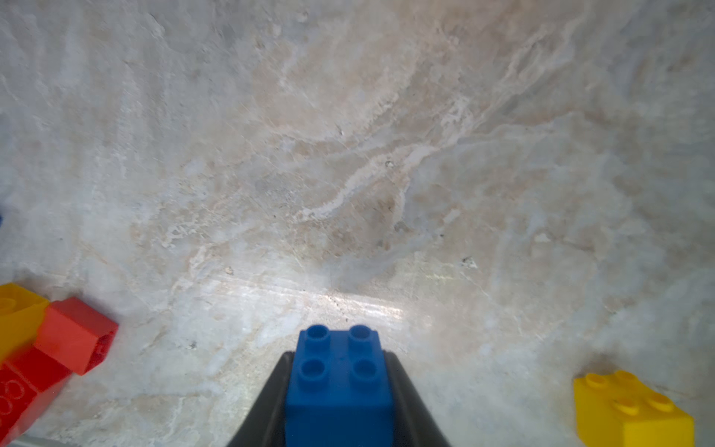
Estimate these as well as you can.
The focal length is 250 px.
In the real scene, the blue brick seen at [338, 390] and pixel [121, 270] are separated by 17.9 cm, point to point.
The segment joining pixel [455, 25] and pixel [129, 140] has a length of 20.6 cm.
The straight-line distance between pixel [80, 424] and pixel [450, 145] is 32.7 cm.
